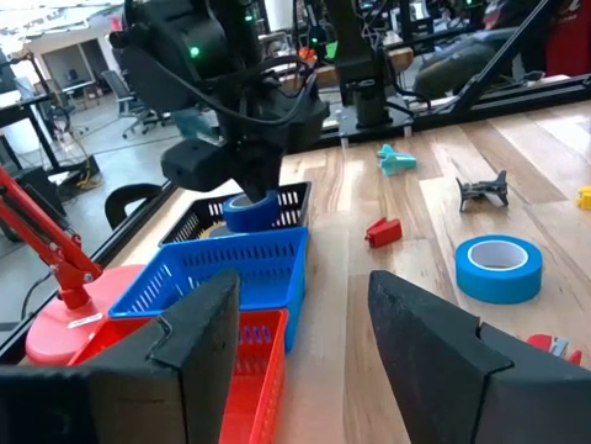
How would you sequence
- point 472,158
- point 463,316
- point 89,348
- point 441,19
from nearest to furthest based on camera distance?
point 463,316
point 89,348
point 472,158
point 441,19

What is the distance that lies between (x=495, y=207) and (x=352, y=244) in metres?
0.158

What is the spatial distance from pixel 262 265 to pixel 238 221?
6.5cm

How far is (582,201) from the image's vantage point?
1.323ft

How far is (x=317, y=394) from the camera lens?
0.941ft

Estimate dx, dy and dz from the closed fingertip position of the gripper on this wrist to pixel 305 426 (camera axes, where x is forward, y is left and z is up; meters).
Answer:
(0.157, -0.003, -0.117)

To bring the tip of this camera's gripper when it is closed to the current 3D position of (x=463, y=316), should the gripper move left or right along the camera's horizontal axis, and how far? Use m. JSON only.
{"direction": "right", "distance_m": 0.029}

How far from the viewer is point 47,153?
418.1cm

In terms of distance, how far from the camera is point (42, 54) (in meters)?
4.267

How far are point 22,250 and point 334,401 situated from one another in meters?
3.576

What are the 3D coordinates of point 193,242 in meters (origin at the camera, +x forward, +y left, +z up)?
(0.395, 0.102, -0.020)

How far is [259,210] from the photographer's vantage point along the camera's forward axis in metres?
0.428

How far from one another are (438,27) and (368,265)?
184.2 centimetres

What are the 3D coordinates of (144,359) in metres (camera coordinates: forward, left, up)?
(0.059, 0.023, -0.021)

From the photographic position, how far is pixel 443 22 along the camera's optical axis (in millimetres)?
1899

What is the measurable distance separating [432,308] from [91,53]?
5561mm

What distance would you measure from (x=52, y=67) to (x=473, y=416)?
5467mm

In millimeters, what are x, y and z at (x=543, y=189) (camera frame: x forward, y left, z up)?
(455, -273, 36)

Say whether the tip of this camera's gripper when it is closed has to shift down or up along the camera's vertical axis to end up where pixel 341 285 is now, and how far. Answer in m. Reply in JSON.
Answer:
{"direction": "down", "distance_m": 0.041}

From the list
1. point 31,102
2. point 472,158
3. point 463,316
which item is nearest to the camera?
point 463,316

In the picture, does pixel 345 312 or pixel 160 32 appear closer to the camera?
pixel 160 32

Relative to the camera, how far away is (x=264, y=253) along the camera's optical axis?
1.274 feet

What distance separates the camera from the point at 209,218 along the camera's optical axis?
0.505 meters

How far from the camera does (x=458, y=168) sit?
0.555 meters

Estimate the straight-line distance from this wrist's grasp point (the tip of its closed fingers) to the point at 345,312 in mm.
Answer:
254

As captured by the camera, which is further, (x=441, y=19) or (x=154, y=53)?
(x=441, y=19)

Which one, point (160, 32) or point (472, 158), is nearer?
point (160, 32)
